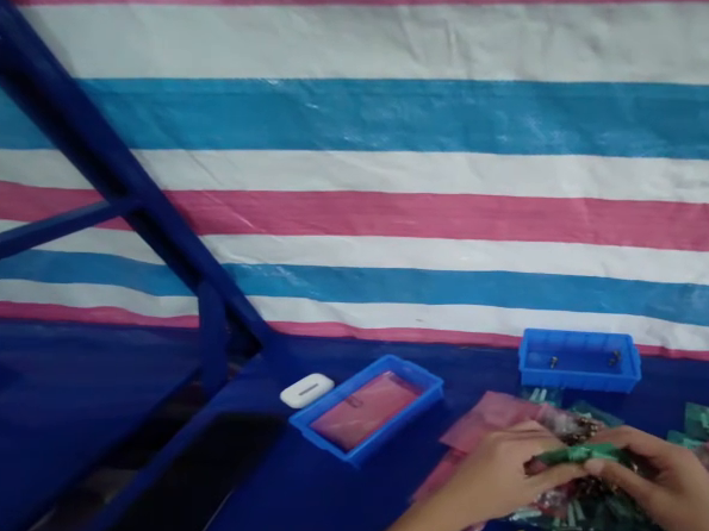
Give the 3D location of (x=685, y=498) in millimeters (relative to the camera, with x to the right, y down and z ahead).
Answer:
(229, 223, 183)

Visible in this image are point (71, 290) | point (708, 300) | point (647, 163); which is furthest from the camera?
point (71, 290)

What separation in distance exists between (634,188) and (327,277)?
40.5 centimetres

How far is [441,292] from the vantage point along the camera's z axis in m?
0.509

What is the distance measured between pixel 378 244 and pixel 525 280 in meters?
0.199

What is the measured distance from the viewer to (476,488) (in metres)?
0.251

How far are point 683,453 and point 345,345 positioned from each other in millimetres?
504

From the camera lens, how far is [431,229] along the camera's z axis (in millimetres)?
462

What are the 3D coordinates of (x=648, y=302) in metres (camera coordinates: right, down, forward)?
(0.369, 0.054, 0.391)

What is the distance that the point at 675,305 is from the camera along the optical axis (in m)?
0.371

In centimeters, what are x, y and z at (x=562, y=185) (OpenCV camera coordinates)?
(21.3, -11.6, 36.7)

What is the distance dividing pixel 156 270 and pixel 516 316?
0.509 m

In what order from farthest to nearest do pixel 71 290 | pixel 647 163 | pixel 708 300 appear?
pixel 71 290, pixel 708 300, pixel 647 163

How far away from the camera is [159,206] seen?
0.511m

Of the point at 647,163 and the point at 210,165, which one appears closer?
the point at 647,163

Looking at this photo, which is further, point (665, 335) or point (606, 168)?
point (665, 335)

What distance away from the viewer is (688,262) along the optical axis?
0.349 meters

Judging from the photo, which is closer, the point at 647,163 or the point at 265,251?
the point at 647,163

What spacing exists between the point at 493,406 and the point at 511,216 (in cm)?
29.6

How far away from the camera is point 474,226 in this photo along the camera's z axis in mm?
437

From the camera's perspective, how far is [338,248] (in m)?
0.524

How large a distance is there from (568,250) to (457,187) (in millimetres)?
163

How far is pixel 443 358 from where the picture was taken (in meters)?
0.614
